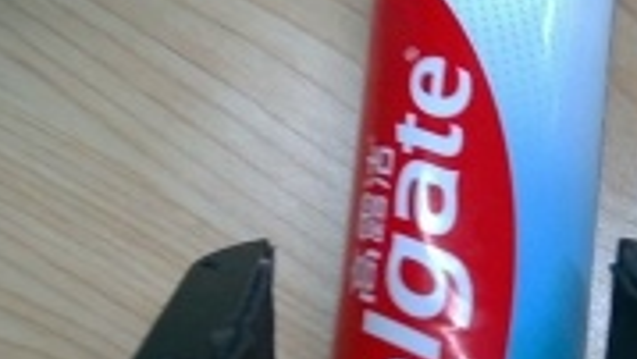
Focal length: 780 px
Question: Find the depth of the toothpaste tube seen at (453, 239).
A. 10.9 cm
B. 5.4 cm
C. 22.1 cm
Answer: A. 10.9 cm

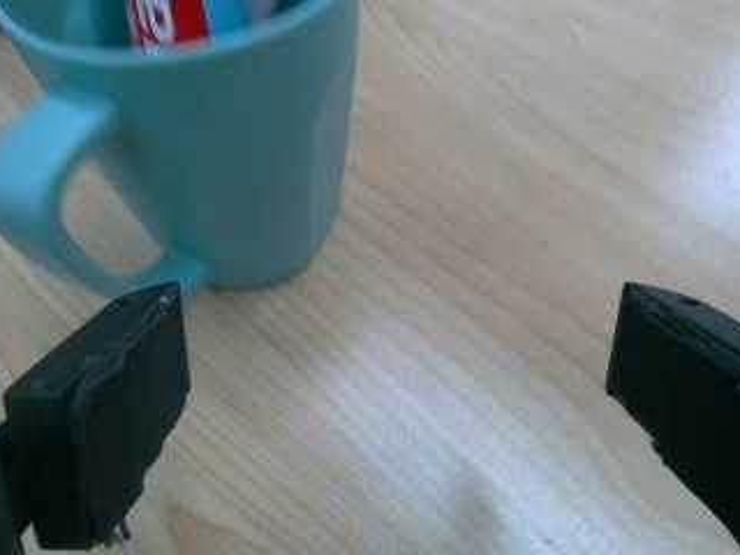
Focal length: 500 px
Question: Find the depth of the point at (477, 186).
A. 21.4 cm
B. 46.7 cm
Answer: A. 21.4 cm

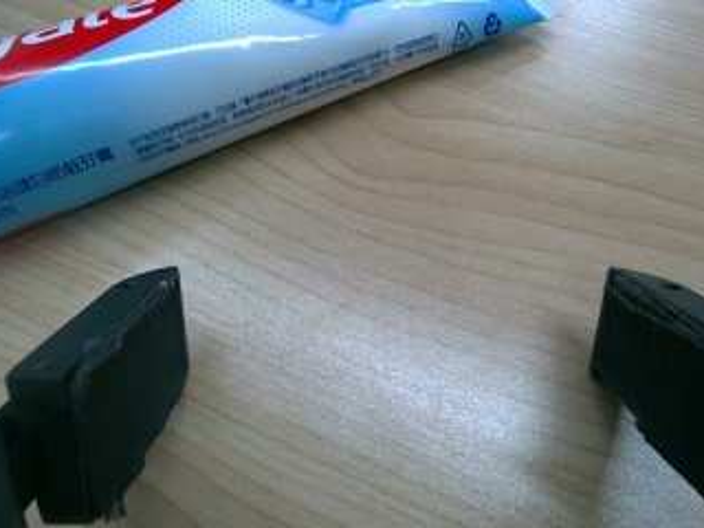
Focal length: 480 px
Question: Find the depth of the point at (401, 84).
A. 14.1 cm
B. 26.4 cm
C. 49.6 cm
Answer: A. 14.1 cm

